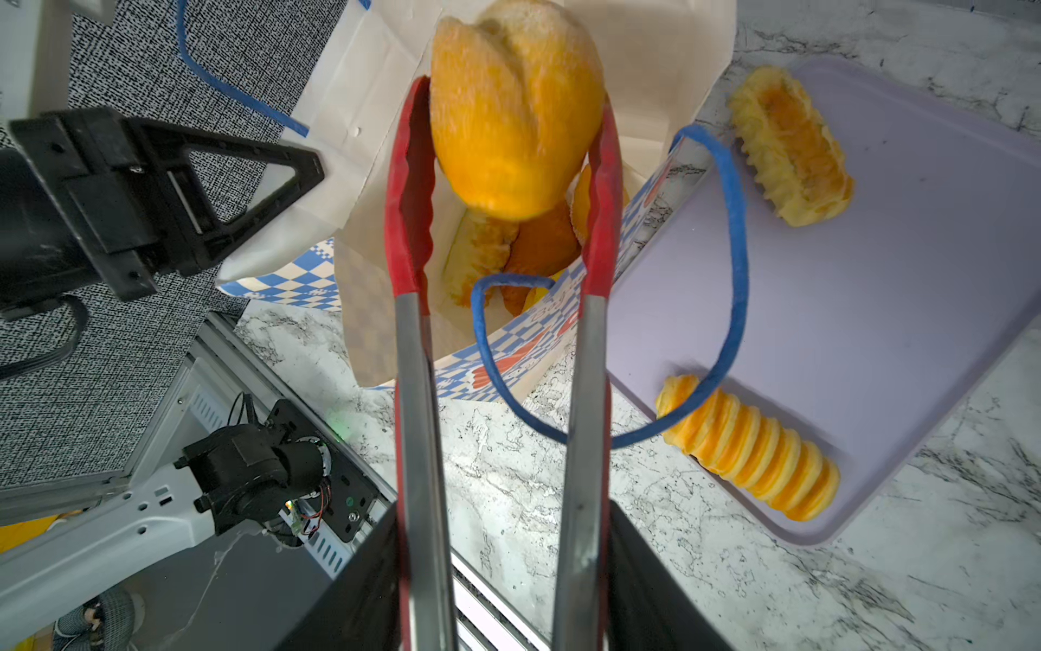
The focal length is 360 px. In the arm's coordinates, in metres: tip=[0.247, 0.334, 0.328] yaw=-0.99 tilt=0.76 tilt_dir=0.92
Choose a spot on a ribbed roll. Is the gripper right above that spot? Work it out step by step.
Ribbed roll: at (749, 445)
Spot straight below the gripper: (590, 436)
Gap right in the picture ≈ 0.133 m
Gap up in the picture ≈ -0.002 m
Picture right, in the arm's axes = (cos(yaw), sin(yaw)) = (cos(-0.99), sin(-0.99)) = (0.549, -0.836)
Picture up, in the arm's axes = (-sin(yaw), cos(yaw)) = (0.836, 0.549)
Move = gap right * picture right + gap up * picture up = 0.133 * (0.549, -0.836) + (-0.002) * (0.836, 0.549) = (0.071, -0.112) m
New position = tip + move = (0.247, 0.334) + (0.071, -0.112) = (0.318, 0.222) m
Distance to move = sqrt(0.071^2 + (-0.112)^2) = 0.133 m
Lined up (within 0.02 m)? 0.133 >= 0.02, so no
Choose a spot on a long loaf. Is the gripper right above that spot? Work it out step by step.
Long loaf: at (515, 107)
Spot straight below the gripper: (590, 436)
Gap right in the picture ≈ 0.008 m, after correcting for the viewing angle (in raw pixels, the point is left of the landing spot)
Gap up in the picture ≈ 0.107 m
Picture right, in the arm's axes = (cos(yaw), sin(yaw)) = (cos(-0.99), sin(-0.99)) = (0.549, -0.836)
Picture up, in the arm's axes = (-sin(yaw), cos(yaw)) = (0.836, 0.549)
Move = gap right * picture right + gap up * picture up = 0.008 * (0.549, -0.836) + 0.107 * (0.836, 0.549) = (0.094, 0.052) m
New position = tip + move = (0.247, 0.334) + (0.094, 0.052) = (0.341, 0.386) m
Distance to move = sqrt(0.094^2 + 0.052^2) = 0.107 m
Lined up (within 0.02 m)? 0.107 >= 0.02, so no
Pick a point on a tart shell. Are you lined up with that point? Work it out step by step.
Tart shell: at (789, 147)
Spot straight below the gripper: (590, 436)
Gap right in the picture ≈ 0.196 m
Gap up in the picture ≈ 0.242 m
Picture right, in the arm's axes = (cos(yaw), sin(yaw)) = (cos(-0.99), sin(-0.99)) = (0.549, -0.836)
Picture up, in the arm's axes = (-sin(yaw), cos(yaw)) = (0.836, 0.549)
Move = gap right * picture right + gap up * picture up = 0.196 * (0.549, -0.836) + 0.242 * (0.836, 0.549) = (0.310, -0.031) m
New position = tip + move = (0.247, 0.334) + (0.310, -0.031) = (0.557, 0.303) m
Distance to move = sqrt(0.310^2 + (-0.031)^2) = 0.312 m
Lined up (within 0.02 m)? 0.312 >= 0.02, so no
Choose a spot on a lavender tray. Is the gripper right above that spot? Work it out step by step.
Lavender tray: at (901, 282)
Spot straight below the gripper: (590, 436)
Gap right in the picture ≈ 0.282 m
Gap up in the picture ≈ 0.129 m
Picture right, in the arm's axes = (cos(yaw), sin(yaw)) = (cos(-0.99), sin(-0.99)) = (0.549, -0.836)
Picture up, in the arm's axes = (-sin(yaw), cos(yaw)) = (0.836, 0.549)
Move = gap right * picture right + gap up * picture up = 0.282 * (0.549, -0.836) + 0.129 * (0.836, 0.549) = (0.263, -0.165) m
New position = tip + move = (0.247, 0.334) + (0.263, -0.165) = (0.510, 0.169) m
Distance to move = sqrt(0.263^2 + (-0.165)^2) = 0.310 m
Lined up (within 0.02 m)? 0.310 >= 0.02, so no
